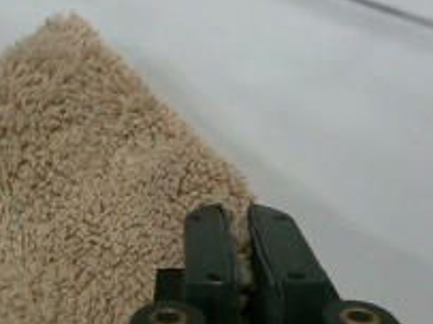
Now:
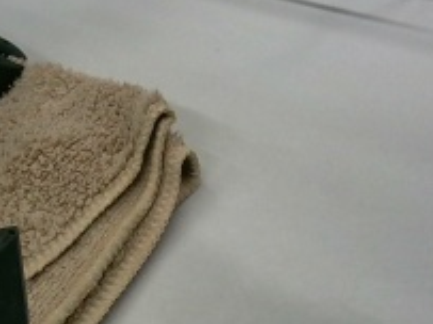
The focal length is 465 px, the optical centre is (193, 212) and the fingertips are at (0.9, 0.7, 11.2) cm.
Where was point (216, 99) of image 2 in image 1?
[240, 125]
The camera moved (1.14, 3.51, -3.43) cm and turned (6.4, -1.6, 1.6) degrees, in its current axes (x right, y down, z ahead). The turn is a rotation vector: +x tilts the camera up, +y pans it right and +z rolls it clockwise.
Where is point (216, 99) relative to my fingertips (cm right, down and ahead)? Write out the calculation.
Same point in image 1: (240, 125)
Lens distortion: small
Without the rotation = (240, 125) rotated by (-6.4, 1.6, -1.6) degrees = (251, 176)
Parallax in y = 176 - 99 = 77 px
Pixels from centre = 176 - 212 = -36 px
Depth = (focal length * move down - pixels from centre * move ahead) / parallax = (465 * 3.51 - (-36) * (-3.43)) / 77 = (1632.15 - 123.48) / 77 = 1508.67 / 77 = 19.6 cm
Right of the camera = (x - centre x) * depth / focal length = (216 - 193) * 19.6 / 465 = 1.0 cm
Down from the camera = (y - centre y) * depth / focal length = (99 - 212) * 19.6 / 465 = -4.8 cm
Offset = (right, down, depth) - fingertips = (1.0, -4.8, 19.6) - (0.9, 0.7, 11.2) = (0.1, -5.5, 8.4) cm
Would the fingertips close on that exact spot? no
